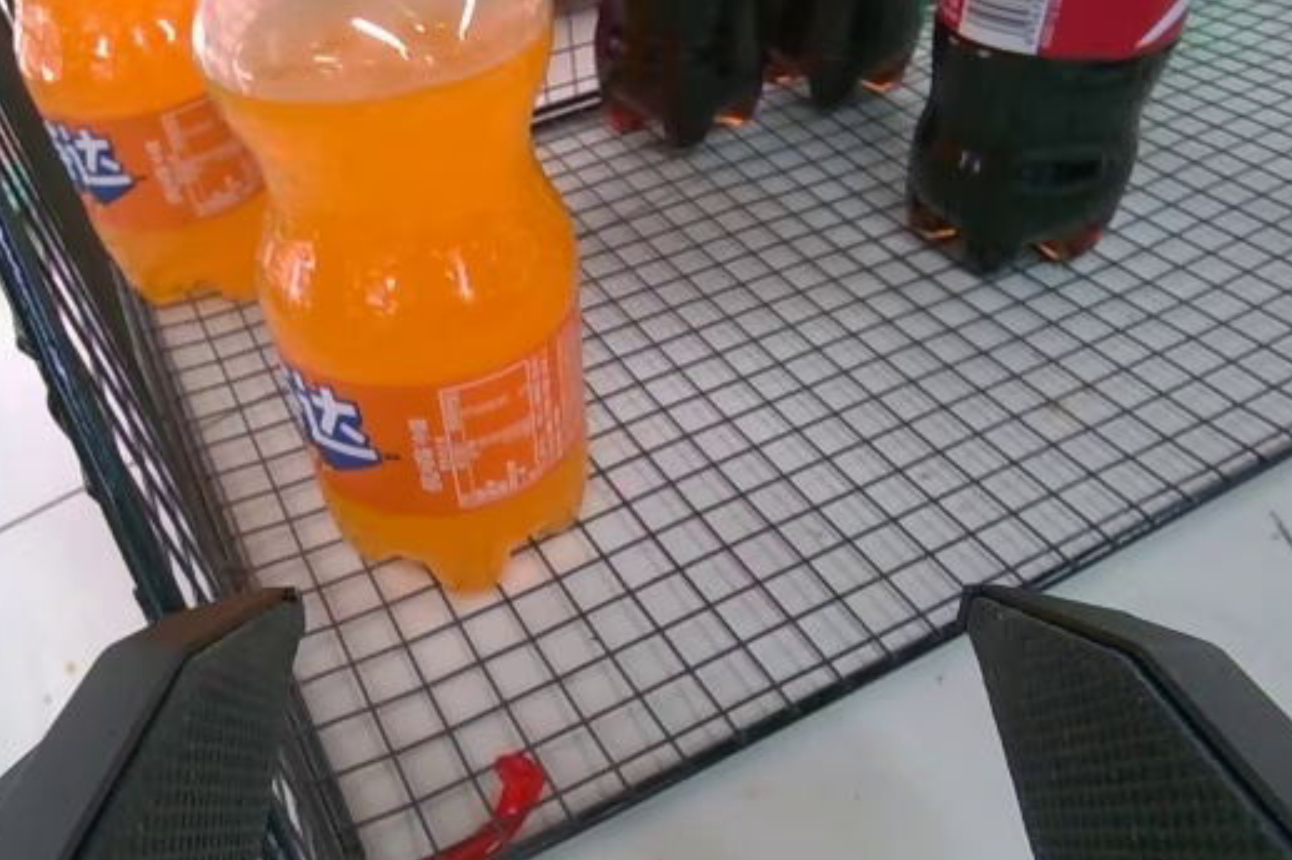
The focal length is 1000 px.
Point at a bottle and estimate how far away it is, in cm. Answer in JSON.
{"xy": [373, 51], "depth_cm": 14.7}
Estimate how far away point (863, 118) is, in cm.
35.8
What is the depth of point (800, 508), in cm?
23.7
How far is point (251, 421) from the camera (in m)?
0.276
